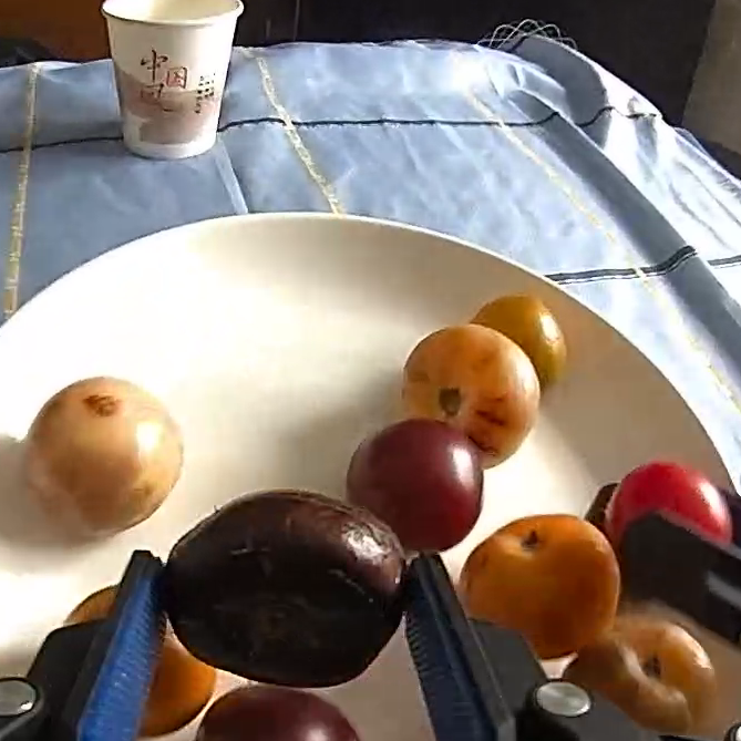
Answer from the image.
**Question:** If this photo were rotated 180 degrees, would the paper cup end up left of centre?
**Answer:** no

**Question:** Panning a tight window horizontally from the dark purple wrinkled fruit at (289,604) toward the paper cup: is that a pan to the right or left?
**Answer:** left

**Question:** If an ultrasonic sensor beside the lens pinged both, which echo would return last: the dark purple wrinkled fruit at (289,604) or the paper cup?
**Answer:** the paper cup

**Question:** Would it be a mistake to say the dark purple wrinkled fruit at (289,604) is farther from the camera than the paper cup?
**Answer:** yes

